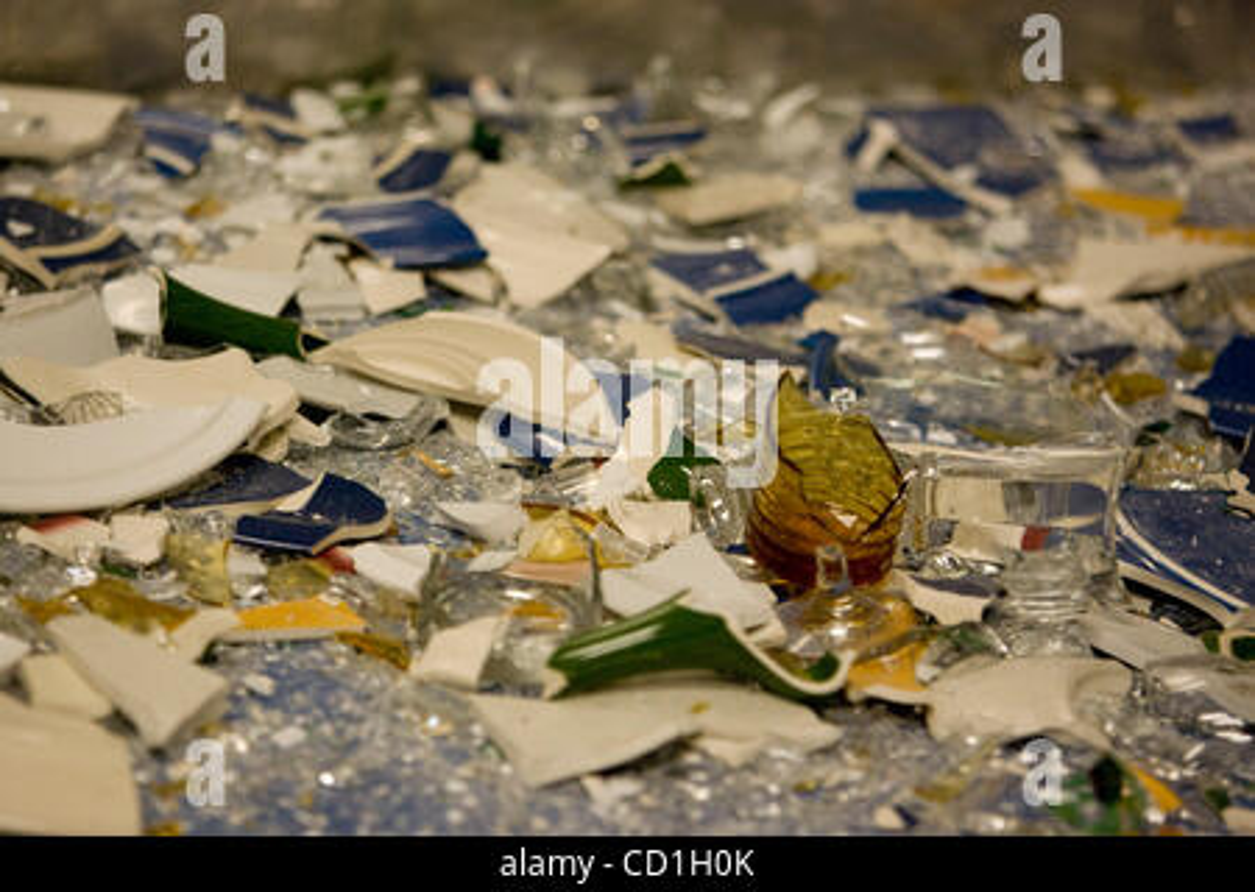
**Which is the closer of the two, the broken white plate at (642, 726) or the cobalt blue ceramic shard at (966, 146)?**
the broken white plate

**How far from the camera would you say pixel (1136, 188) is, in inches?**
around 43.6 inches

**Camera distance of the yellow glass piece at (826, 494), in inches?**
around 29.6 inches

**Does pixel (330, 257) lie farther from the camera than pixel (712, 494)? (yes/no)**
yes

